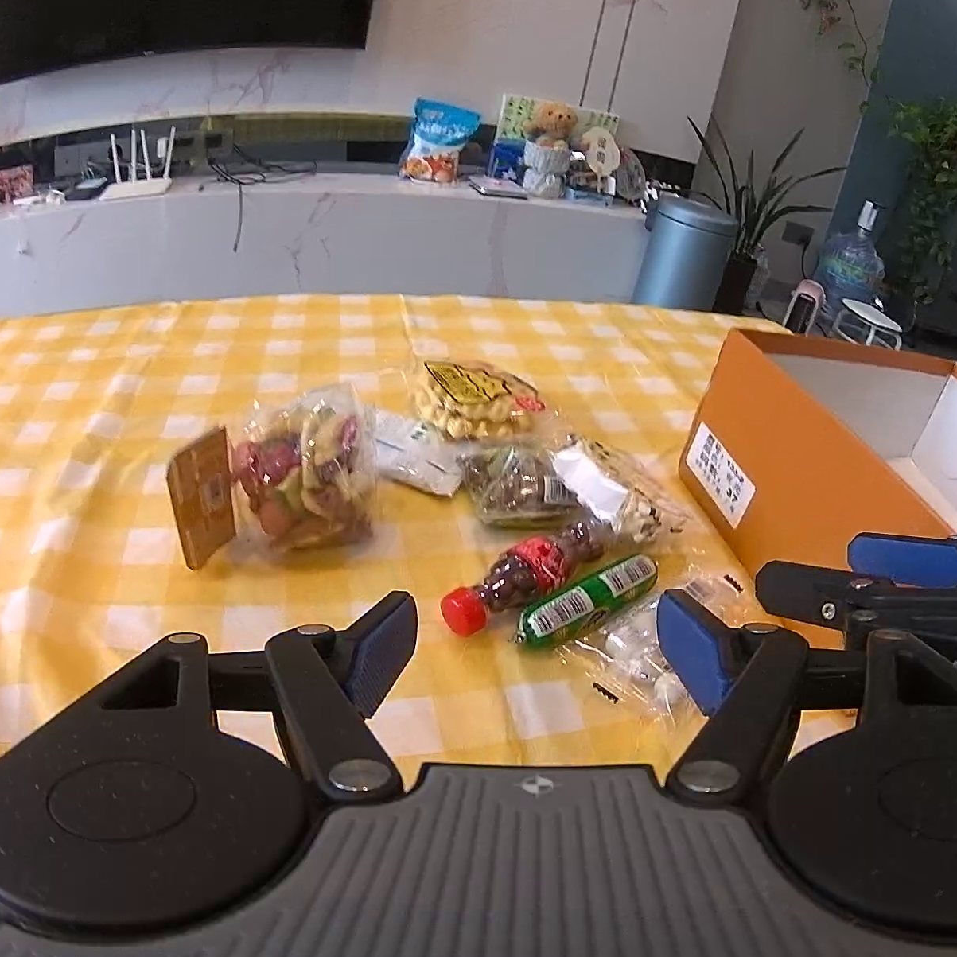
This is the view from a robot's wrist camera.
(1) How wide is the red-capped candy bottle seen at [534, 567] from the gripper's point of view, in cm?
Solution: 2.7 cm
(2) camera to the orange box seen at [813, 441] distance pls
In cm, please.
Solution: 28.2 cm
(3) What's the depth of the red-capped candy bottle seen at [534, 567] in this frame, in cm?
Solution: 27.2 cm
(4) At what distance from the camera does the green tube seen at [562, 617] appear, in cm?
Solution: 26.0 cm
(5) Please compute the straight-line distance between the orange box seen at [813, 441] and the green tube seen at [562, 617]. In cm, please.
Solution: 15.4 cm
